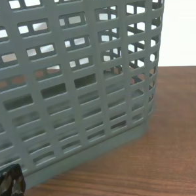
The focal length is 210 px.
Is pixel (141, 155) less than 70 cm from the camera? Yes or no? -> yes
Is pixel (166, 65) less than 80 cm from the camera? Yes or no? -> yes
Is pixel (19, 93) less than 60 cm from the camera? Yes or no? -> yes
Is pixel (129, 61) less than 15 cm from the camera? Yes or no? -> no
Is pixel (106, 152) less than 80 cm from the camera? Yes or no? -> yes
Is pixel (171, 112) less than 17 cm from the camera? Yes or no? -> no
